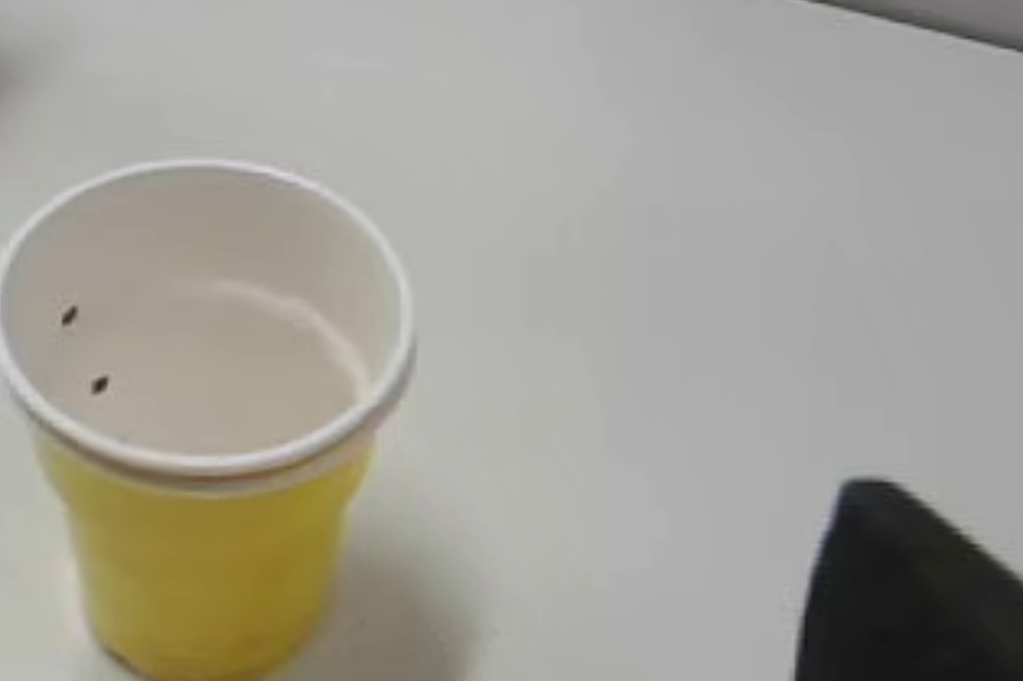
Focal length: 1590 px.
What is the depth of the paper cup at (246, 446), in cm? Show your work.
Real size ≈ 9.4 cm
Edges: (149, 168), (311, 632)
Apparent size = √((311 - 149)² + (632 - 168)²) = 491 px
Distance = focal length · real size / apparent size = 1590 · 9.4 / 491 = 30.4 cm
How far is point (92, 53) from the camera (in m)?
0.439
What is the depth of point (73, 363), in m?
0.293
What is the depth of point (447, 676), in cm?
31.2
